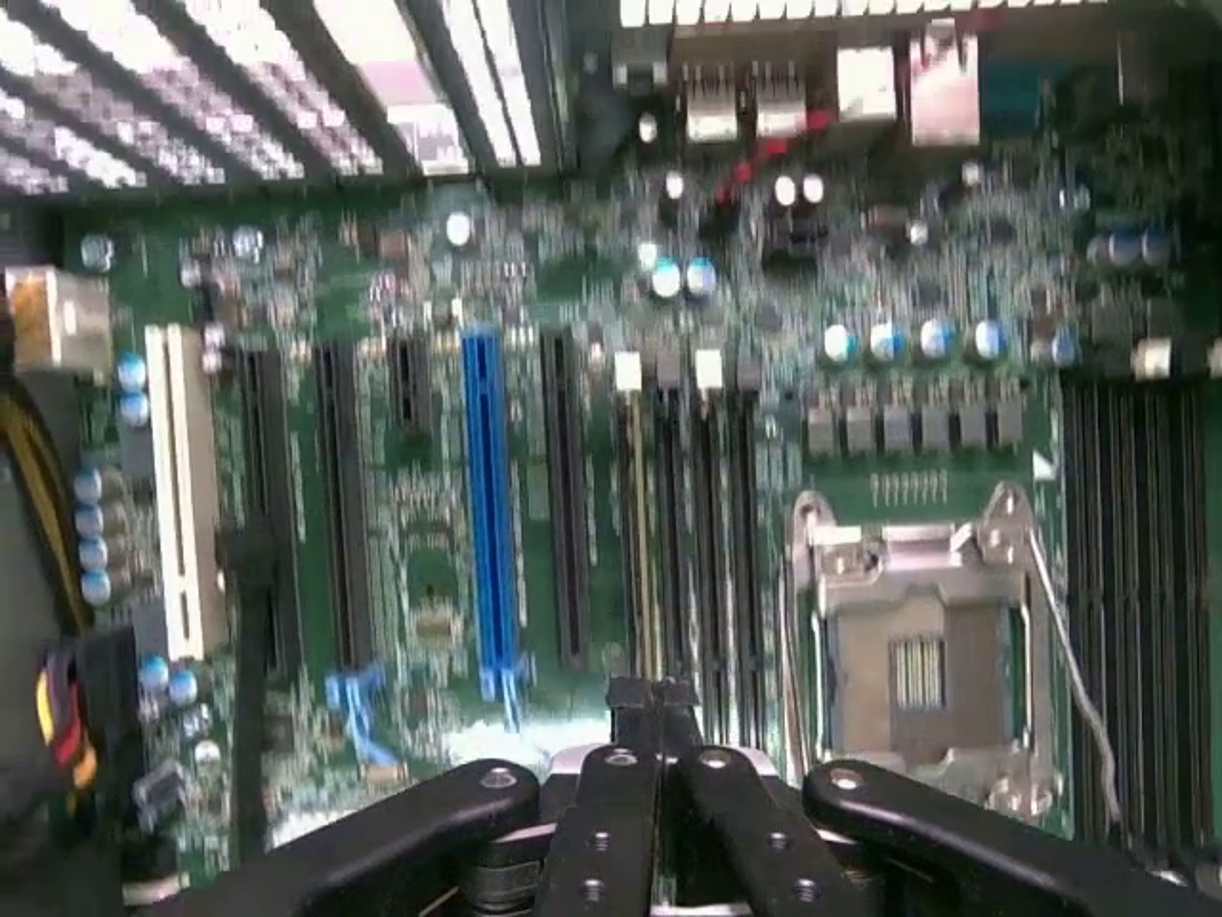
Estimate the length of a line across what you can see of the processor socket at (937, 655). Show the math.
Real span ≈ 6.7 cm
Opposite edges: (815, 662), (1050, 650)
Apparent span = sqrt((1050 - 815)^2 + (662 - 650)^2) = 235 px
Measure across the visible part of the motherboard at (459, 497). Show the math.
Real span ≈ 27.3 cm
Opposite edges: (77, 520), (1062, 463)
Apparent span = sqrt((1062 - 77)^2 + (520 - 463)^2) = 987 px
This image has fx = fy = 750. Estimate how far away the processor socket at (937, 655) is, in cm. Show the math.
Depth = focal length * real span / apparent span = 750 * 6.7 / 235 = 21.4 cm
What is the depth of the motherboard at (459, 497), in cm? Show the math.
Depth = focal length * real span / apparent span = 750 * 27.3 / 987 = 20.7 cm
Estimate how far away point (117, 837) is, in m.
0.21
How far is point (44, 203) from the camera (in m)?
0.20
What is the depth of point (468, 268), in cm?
20.8
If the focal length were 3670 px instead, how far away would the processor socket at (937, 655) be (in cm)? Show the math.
Depth = focal length * real span / apparent span = 3670 * 6.7 / 235 = 104.6 cm
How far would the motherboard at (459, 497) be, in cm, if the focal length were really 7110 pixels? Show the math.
Depth = focal length * real span / apparent span = 7110 * 27.3 / 987 = 196.7 cm
